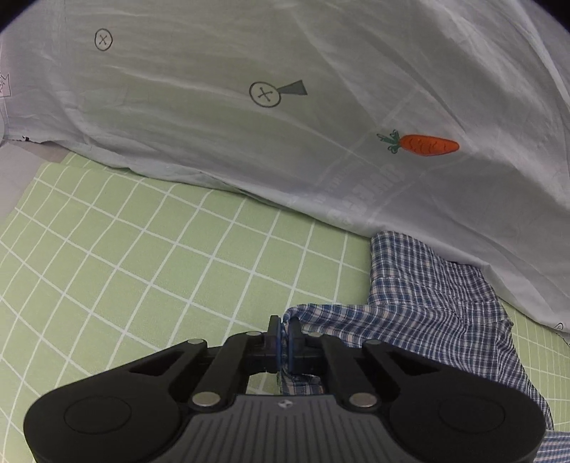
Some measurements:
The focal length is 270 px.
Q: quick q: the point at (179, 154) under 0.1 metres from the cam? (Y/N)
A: N
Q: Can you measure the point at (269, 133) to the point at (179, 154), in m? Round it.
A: 0.11 metres
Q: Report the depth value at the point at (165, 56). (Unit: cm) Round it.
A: 17 centimetres
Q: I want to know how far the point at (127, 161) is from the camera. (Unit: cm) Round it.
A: 26 centimetres
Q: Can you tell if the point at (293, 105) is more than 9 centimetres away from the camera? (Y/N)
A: Y
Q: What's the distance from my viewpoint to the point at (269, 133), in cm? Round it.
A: 22 centimetres
